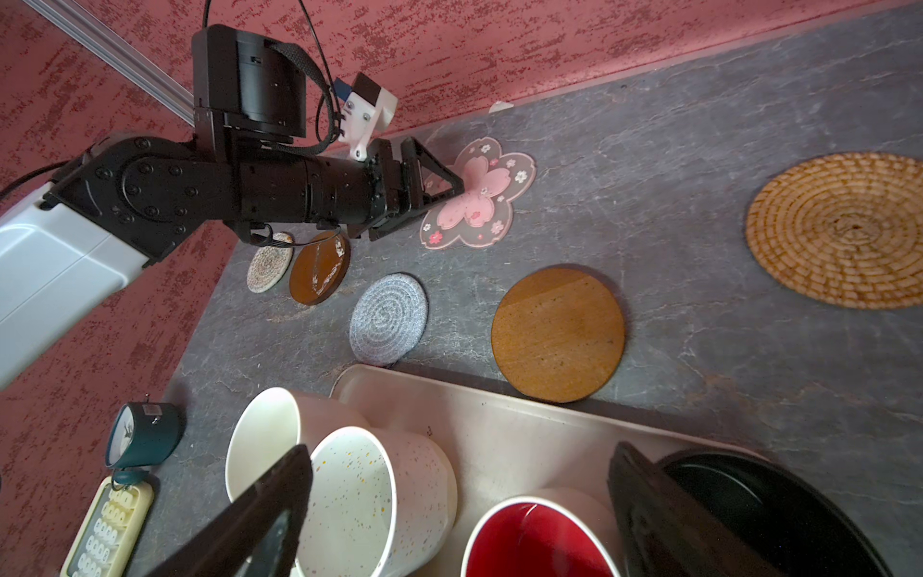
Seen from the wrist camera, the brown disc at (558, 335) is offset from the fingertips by 8.4 centimeters right.
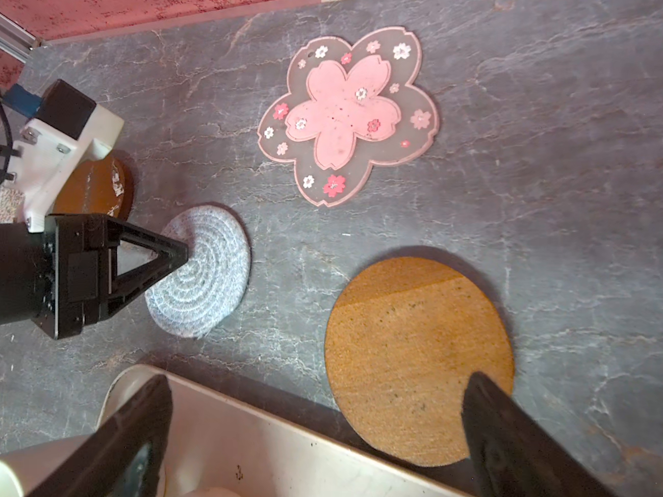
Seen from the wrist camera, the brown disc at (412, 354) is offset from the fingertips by 6.0 centimeters right.
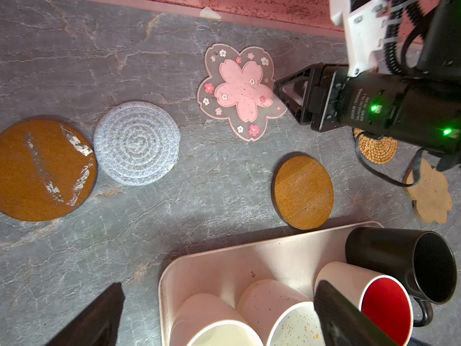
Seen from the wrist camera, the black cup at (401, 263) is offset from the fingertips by 23.2 centimeters right.
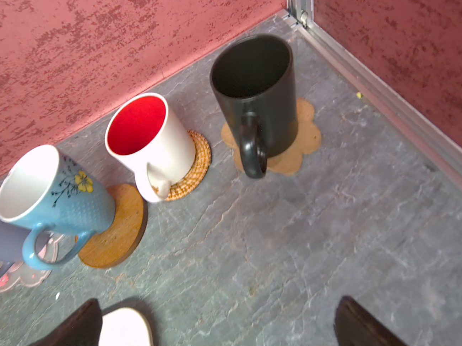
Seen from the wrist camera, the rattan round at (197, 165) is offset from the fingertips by 2.5 centimeters left.
